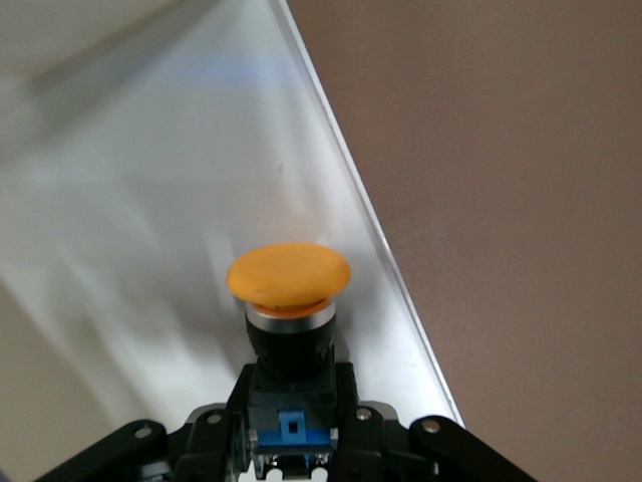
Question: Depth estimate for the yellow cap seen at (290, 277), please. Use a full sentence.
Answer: The yellow cap seen at (290, 277) has a depth from the camera of 119 millimeters.

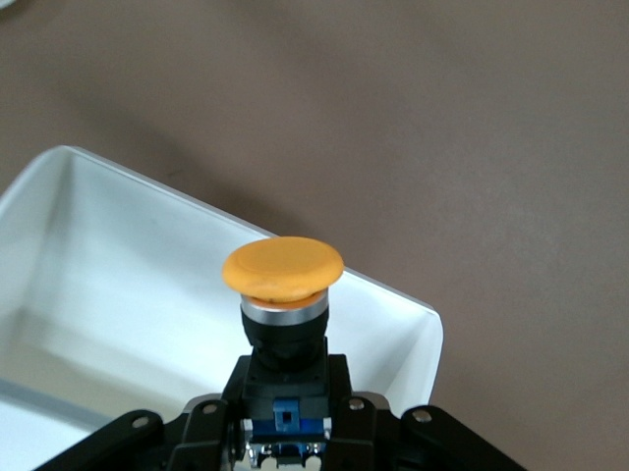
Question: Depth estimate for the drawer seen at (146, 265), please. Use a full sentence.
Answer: The drawer seen at (146, 265) has a depth from the camera of 250 millimeters.

